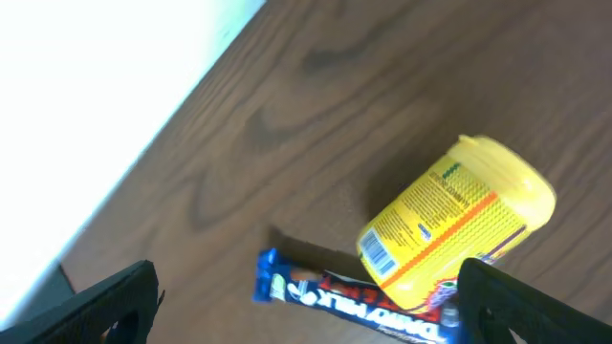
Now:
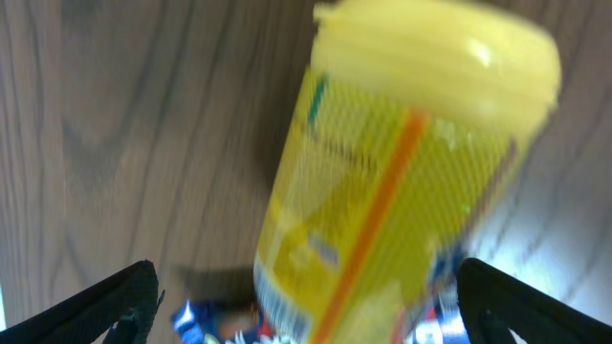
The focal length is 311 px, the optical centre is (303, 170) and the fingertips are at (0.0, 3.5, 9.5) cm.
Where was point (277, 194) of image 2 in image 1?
[405, 203]
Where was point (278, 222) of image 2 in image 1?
[400, 214]
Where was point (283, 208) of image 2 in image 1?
[407, 210]
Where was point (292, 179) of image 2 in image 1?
[420, 198]
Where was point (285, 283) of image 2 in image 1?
[390, 243]
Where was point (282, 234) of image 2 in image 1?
[400, 220]
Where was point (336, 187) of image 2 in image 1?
[445, 206]
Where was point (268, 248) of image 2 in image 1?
[384, 226]
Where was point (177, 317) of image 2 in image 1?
[263, 254]
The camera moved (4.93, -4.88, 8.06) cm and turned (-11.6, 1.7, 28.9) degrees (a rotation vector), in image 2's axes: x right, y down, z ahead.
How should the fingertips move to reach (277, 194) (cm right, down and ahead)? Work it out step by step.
In image 1: (405, 203)
Lens distortion: small
Corrected for the turn = (405, 203) rotated by (11.6, -1.7, -28.9) degrees = (384, 91)
Parallax in x = 384 − 277 = 107 px
Pixels from centre = 384 − 303 = 81 px
Depth = (focal length × move right − pixels from centre × move ahead) ÷ parallax = (311 × 4.93 − 81 × 8.06) ÷ 107 = (1533.23 − 652.86) ÷ 107 = 880.37 ÷ 107 = 8.2 cm
Right of the camera = (x − centre x) × depth ÷ focal length = (277 − 303) × 8.2 ÷ 311 = -0.7 cm
Down from the camera = (y − centre y) × depth ÷ focal length = (194 − 170) × 8.2 ÷ 311 = 0.6 cm
From the fingertips = (right, down, depth) − fingertips = (-0.7, 0.6, 8.2) − (0.0, 3.5, 9.5) = (-0.7, -2.9, -1.3) cm
Would the fingertips close on that exact spot? no
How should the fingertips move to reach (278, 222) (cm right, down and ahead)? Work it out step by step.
In image 1: (400, 214)
Lens distortion: small
Corrected for the turn = (400, 214) rotated by (11.6, -1.7, -28.9) degrees = (385, 103)
Parallax in y = 103 − 222 = -119 px
Pixels from centre = 103 − 170 = -67 px
Depth = (focal length × move down − pixels from centre × move ahead) ÷ parallax = (311 × (-4.88) − (-67) × 8.06) ÷ (-119) = (-1517.68 − (-540.02)) ÷ (-119) = -977.66 ÷ (-119) = 8.2 cm
Right of the camera = (x − centre x) × depth ÷ focal length = (278 − 303) × 8.2 ÷ 311 = -0.7 cm
Down from the camera = (y − centre y) × depth ÷ focal length = (222 − 170) × 8.2 ÷ 311 = 1.4 cm
From the fingertips = (right, down, depth) − fingertips = (-0.7, 1.4, 8.2) − (0.0, 3.5, 9.5) = (-0.7, -2.1, -1.3) cm
Would the fingertips close on that exact spot? no
